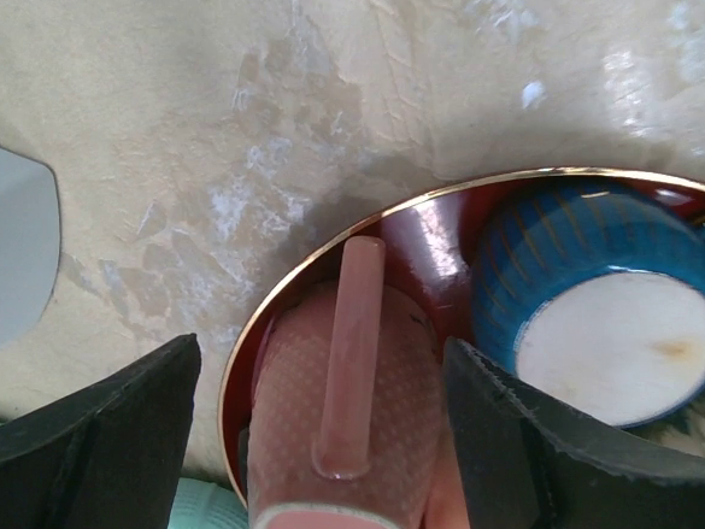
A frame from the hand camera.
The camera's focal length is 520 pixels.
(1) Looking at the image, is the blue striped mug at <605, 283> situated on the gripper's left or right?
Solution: Right
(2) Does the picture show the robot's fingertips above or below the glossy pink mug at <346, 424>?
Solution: Above
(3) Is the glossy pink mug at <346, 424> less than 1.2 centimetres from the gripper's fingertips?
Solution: No
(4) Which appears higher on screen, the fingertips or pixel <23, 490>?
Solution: The fingertips
